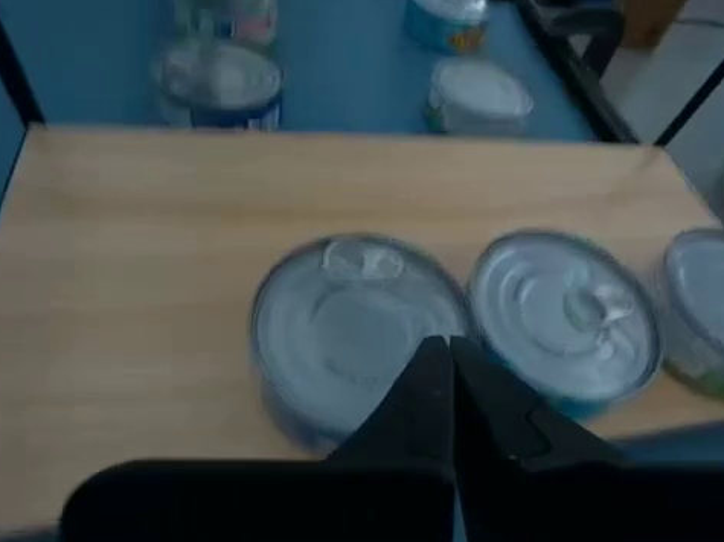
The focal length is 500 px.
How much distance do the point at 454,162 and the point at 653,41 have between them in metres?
2.757

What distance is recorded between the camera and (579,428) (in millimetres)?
64

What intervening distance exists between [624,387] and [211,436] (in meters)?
0.158

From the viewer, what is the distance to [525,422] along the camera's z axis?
0.066m

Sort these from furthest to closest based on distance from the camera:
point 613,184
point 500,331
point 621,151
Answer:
1. point 621,151
2. point 613,184
3. point 500,331

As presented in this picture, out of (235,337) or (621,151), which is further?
(621,151)

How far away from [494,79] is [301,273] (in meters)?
0.278

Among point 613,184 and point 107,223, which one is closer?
point 107,223

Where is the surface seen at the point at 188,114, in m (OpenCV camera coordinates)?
(-0.110, -0.100, 0.325)

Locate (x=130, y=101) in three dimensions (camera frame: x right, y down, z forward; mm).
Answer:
(-161, -118, 357)

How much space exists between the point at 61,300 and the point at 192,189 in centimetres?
8.0

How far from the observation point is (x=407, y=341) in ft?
0.606

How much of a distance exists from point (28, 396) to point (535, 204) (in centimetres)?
26.0

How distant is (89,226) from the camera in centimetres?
23.4

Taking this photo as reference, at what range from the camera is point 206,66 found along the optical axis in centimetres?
33.9

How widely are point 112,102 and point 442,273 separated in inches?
11.03

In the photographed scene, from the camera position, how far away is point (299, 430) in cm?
17.6

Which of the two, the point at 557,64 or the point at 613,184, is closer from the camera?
the point at 613,184

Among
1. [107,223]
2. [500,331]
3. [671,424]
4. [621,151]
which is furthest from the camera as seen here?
[621,151]

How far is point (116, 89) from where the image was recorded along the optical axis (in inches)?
14.27

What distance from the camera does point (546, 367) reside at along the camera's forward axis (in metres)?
0.185

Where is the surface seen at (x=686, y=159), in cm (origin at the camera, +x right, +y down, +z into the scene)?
(127.1, -43.9, 185.1)

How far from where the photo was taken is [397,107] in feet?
1.316
